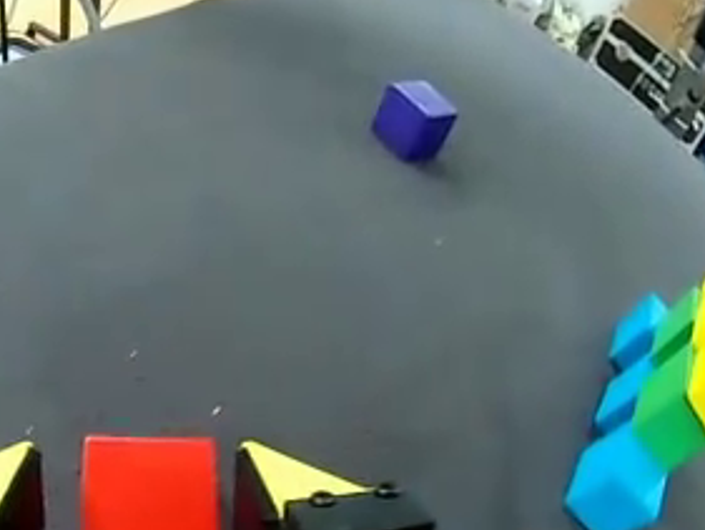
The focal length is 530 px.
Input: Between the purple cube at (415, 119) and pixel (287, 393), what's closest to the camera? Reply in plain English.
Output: Pixel (287, 393) is nearer the lens.
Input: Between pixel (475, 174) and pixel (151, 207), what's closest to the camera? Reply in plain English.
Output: Pixel (151, 207) is nearer the lens.
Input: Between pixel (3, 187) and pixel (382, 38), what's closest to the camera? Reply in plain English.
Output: Pixel (3, 187) is nearer the lens.
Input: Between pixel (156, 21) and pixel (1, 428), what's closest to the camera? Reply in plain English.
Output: Pixel (1, 428) is nearer the lens.
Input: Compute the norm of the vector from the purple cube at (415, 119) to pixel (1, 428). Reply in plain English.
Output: About 23.0 centimetres.
